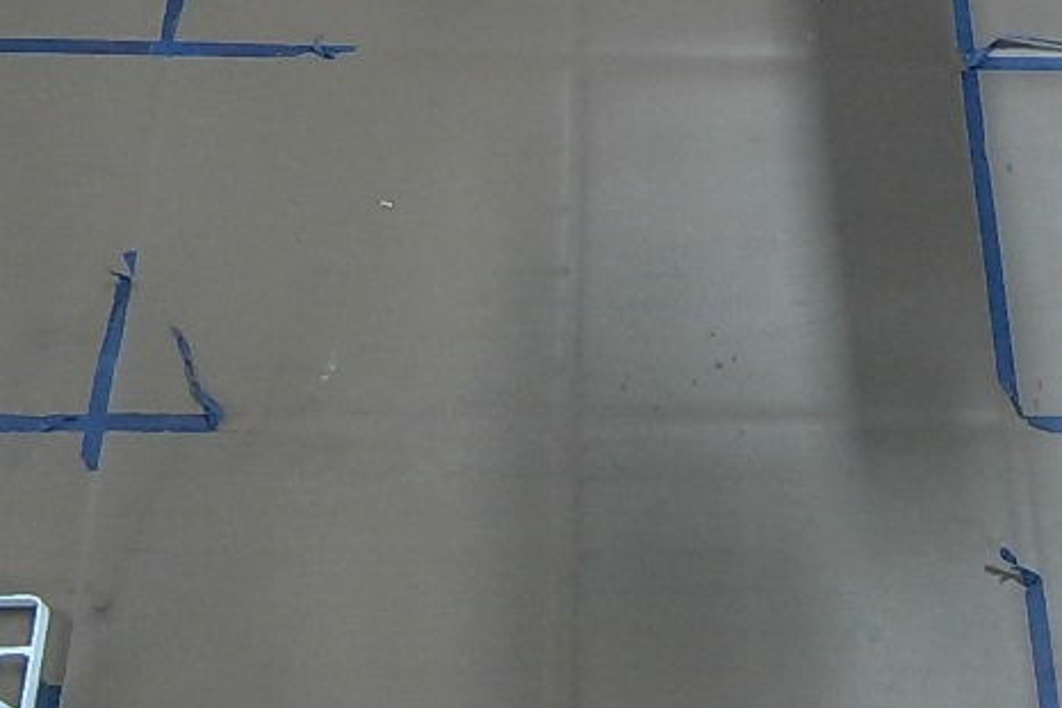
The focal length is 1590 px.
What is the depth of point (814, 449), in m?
0.854
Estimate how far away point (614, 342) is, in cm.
87.9
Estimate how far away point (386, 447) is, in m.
0.840
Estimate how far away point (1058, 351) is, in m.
0.891
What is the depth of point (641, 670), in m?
0.793
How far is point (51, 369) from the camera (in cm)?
85.7
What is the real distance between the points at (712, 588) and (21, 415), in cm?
37.5
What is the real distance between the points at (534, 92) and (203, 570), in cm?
33.0
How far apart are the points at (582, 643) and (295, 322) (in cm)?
23.8
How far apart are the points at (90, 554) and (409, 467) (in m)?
0.164
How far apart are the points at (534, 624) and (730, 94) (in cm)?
33.5
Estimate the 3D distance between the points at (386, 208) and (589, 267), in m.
0.121
